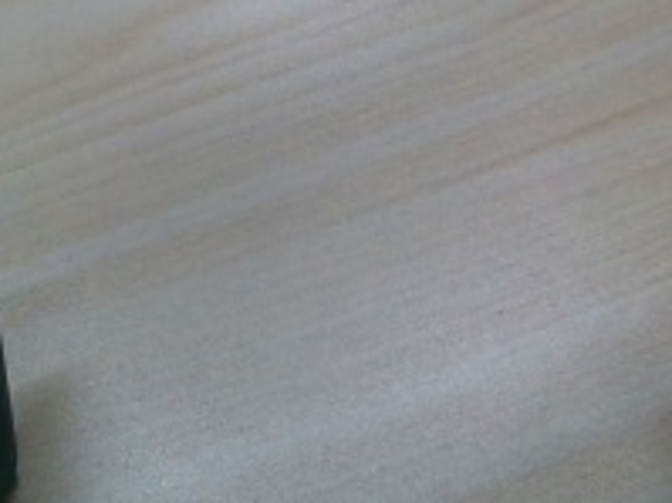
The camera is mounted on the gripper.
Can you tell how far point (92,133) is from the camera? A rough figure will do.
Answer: Approx. 0.13 m.
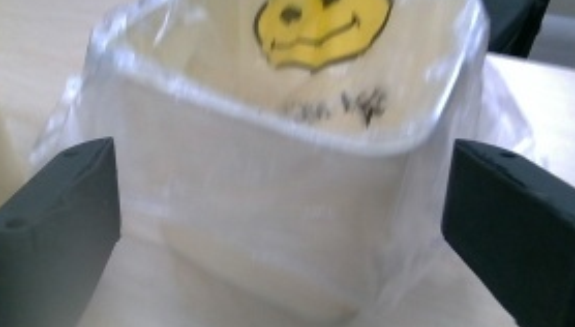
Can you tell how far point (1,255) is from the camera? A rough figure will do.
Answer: Approx. 0.06 m.
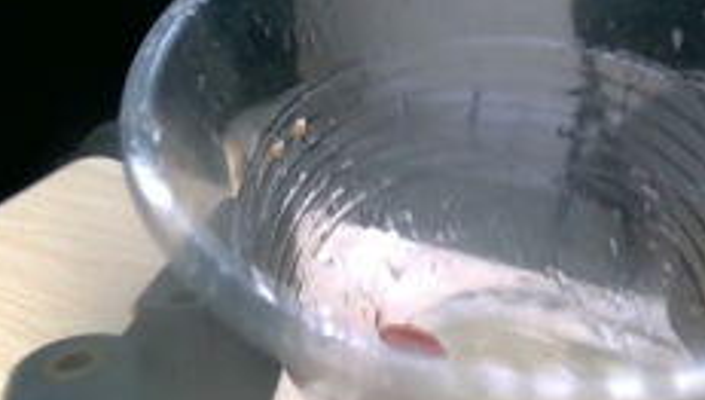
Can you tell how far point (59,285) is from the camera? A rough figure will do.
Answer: Approx. 0.51 m.
